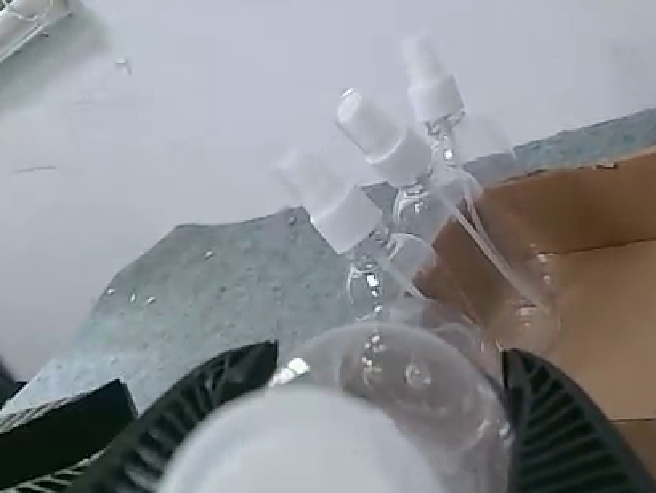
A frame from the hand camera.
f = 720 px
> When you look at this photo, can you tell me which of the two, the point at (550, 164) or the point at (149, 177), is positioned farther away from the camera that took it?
point at (149, 177)
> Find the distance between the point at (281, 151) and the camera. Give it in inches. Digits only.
24.3
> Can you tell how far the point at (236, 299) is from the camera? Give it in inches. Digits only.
22.9
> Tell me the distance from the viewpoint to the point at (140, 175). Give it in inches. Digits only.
28.1
